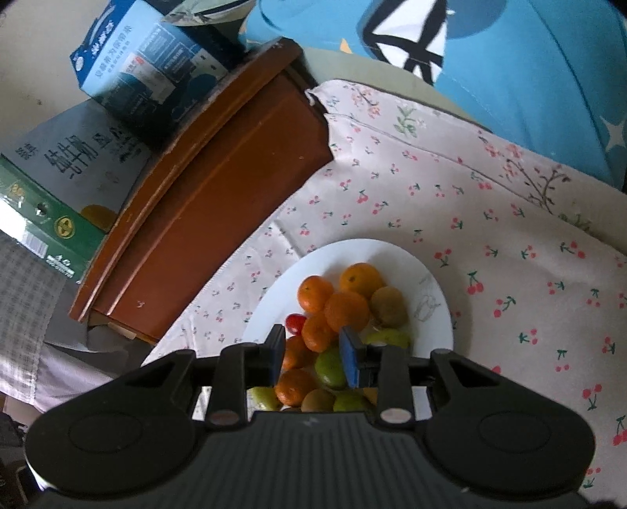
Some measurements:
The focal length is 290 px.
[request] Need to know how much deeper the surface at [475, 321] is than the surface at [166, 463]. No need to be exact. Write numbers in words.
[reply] thirteen centimetres
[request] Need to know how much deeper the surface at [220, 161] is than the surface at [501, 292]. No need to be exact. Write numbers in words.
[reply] fifteen centimetres
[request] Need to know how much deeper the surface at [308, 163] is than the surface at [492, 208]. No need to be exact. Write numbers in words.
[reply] eighteen centimetres
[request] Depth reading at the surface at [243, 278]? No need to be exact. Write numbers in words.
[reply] thirty-six centimetres
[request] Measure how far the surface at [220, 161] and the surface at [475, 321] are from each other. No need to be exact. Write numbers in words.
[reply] thirty centimetres
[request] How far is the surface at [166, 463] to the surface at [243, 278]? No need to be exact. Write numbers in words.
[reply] thirty-three centimetres
